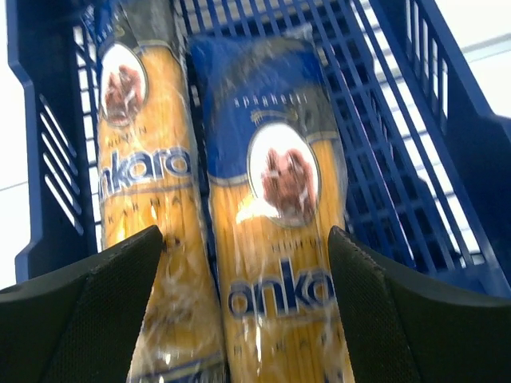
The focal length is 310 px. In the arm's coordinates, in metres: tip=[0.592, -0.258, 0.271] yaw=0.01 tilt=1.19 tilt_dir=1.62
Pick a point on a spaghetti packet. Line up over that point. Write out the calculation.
Spaghetti packet: pixel (277, 175)
Spot straight below the gripper: (243, 230)
Error right in the picture: about 0.017 m
Error up in the picture: about 0.027 m
Picture right, in the arm's axes = (cos(yaw), sin(yaw)) = (cos(0.01), sin(0.01)) = (1.000, 0.010)
Picture up, in the arm's axes = (-sin(yaw), cos(yaw)) = (-0.010, 1.000)
Move = error right * picture right + error up * picture up = 0.017 * (1.000, 0.010) + 0.027 * (-0.010, 1.000) = (0.017, 0.027) m
Goal = tip + move = (0.592, -0.258) + (0.017, 0.027) = (0.609, -0.231) m
Length of the move = sqrt(0.017^2 + 0.027^2) = 0.032 m
Already lined up (within 0.02 m)? 0.032 >= 0.02, so no
